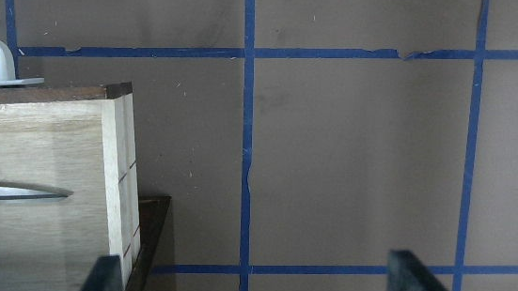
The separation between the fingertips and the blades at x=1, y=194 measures 10 inches.
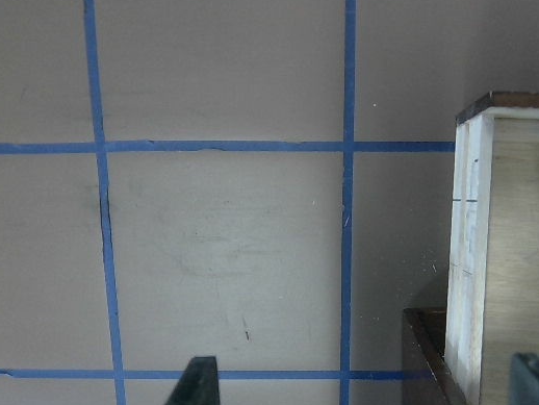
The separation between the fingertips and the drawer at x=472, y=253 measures 7 inches.
